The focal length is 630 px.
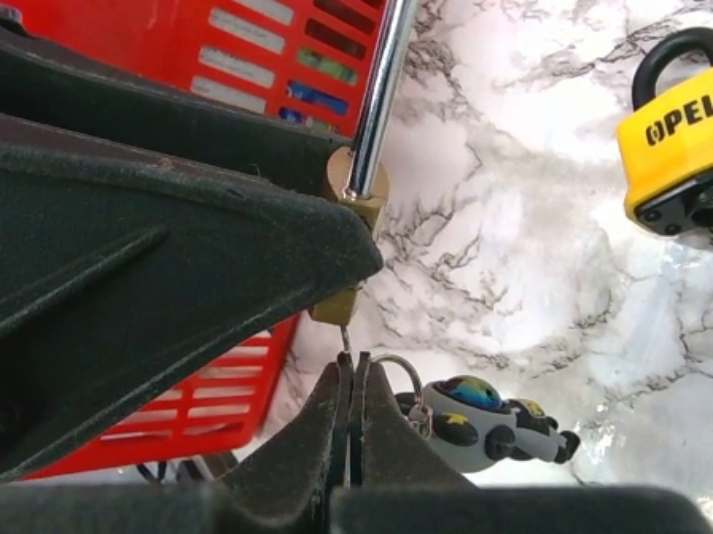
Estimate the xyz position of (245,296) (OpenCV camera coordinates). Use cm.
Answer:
(-1.9, 0.5, 10.9)

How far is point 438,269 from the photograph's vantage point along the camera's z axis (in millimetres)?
307

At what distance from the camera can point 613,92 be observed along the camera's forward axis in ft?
0.780

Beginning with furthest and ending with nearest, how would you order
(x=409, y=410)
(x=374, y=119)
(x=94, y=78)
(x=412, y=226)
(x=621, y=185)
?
1. (x=412, y=226)
2. (x=621, y=185)
3. (x=409, y=410)
4. (x=94, y=78)
5. (x=374, y=119)

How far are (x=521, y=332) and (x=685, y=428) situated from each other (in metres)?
0.077

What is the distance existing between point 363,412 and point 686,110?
14.1 cm

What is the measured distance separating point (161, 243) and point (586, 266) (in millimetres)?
177

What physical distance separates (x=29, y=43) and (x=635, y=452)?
20.7cm

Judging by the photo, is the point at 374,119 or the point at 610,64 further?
the point at 610,64

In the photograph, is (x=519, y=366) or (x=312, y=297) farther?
(x=519, y=366)

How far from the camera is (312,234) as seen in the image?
10.5cm

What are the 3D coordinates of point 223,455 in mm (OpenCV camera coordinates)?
(-105, 149, 492)

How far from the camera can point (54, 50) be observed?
132 millimetres

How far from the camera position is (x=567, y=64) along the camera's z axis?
0.260 meters

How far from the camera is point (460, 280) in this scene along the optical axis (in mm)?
292

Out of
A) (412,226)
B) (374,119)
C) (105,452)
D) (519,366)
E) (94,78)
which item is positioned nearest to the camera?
(374,119)

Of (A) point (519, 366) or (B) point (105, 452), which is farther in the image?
(B) point (105, 452)

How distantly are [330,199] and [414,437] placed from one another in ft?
0.151

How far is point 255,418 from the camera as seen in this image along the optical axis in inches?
16.69

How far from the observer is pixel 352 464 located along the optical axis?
89mm

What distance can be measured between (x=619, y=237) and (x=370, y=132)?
0.151 metres

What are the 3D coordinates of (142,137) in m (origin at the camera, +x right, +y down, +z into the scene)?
(-0.044, -0.026, 0.131)

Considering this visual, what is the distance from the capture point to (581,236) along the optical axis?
0.238m
